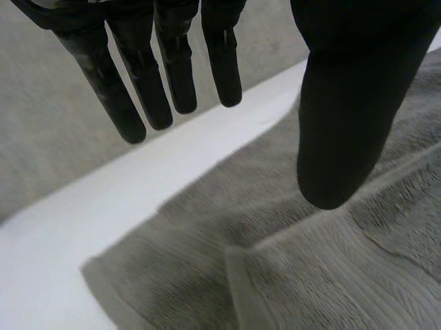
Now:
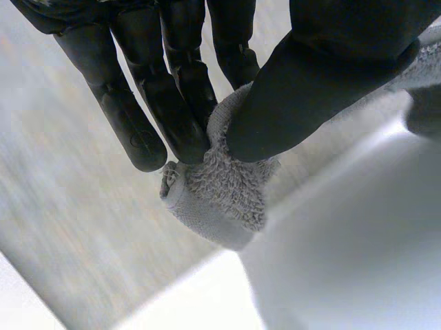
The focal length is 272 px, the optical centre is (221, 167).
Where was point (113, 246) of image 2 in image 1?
[26, 126]
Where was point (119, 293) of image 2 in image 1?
[31, 172]
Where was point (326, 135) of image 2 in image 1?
[246, 59]
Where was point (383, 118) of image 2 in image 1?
[297, 55]
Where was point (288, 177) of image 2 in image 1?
[207, 91]
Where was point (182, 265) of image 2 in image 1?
[99, 154]
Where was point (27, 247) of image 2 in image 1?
out of view
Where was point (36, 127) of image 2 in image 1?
out of view
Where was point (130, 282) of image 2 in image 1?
[44, 164]
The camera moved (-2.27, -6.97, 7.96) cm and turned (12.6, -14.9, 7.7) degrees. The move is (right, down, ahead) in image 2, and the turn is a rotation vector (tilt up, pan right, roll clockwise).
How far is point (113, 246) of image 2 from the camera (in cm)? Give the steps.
In image 1: (26, 126)
Lens distortion: small
With the camera's turn undone = (26, 126) rotated by (-12.6, 14.9, -7.7) degrees = (118, 206)
Parallax in y = 206 - 246 = -40 px
Pixels from centre = 206 - 167 = 39 px
Depth = (focal length * move down - pixels from centre * move ahead) / parallax = (272 * (-6.97) - 39 * 7.96) / (-40) = (-1895.84 - 310.44) / (-40) = -2206.28 / (-40) = 55.2 cm
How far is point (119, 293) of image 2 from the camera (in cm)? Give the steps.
In image 1: (31, 172)
Lens distortion: small
With the camera's turn undone = (31, 172) rotated by (-12.6, 14.9, -7.7) degrees = (123, 247)
Parallax in y = 247 - 293 = -46 px
Pixels from centre = 247 - 167 = 80 px
Depth = (focal length * move down - pixels from centre * move ahead) / parallax = (272 * (-6.97) - 80 * 7.96) / (-46) = (-1895.84 - 636.8) / (-46) = -2532.64 / (-46) = 55.1 cm
